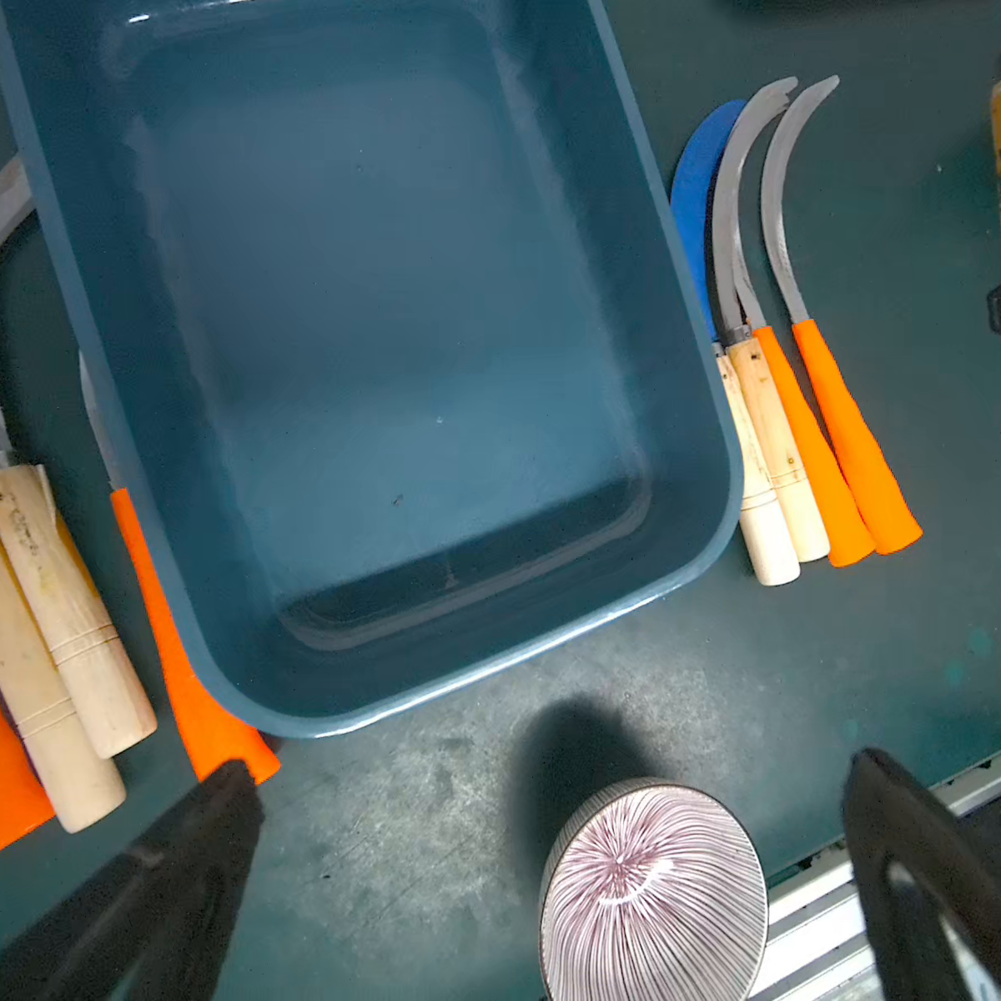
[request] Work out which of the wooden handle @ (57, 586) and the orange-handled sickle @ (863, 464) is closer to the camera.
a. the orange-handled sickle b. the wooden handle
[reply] b
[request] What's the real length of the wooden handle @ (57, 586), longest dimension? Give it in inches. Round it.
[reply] 5 in
